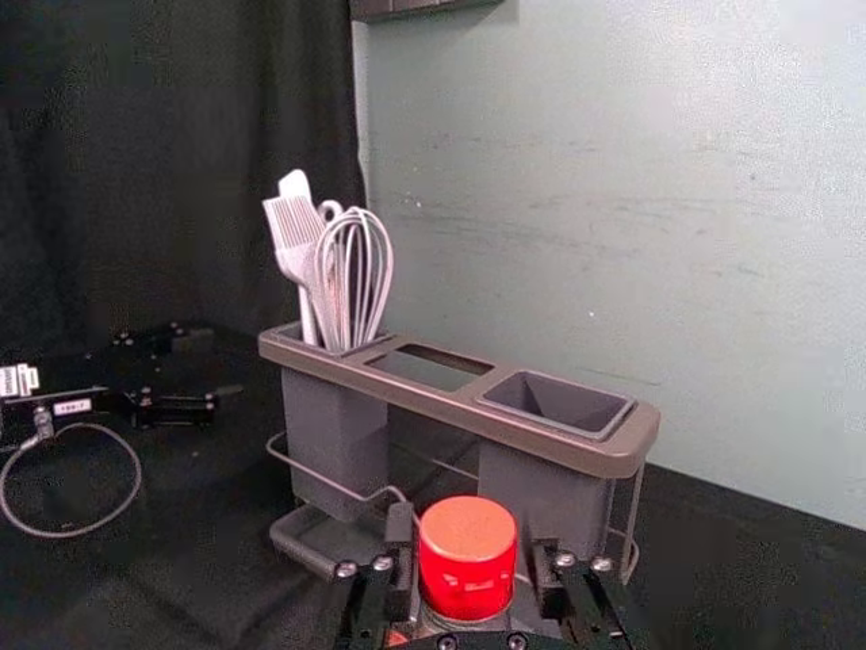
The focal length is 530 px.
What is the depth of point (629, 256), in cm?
73.3
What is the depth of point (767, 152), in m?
0.615
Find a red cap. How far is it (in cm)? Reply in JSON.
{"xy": [467, 549], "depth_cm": 14.6}
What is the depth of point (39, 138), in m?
0.663
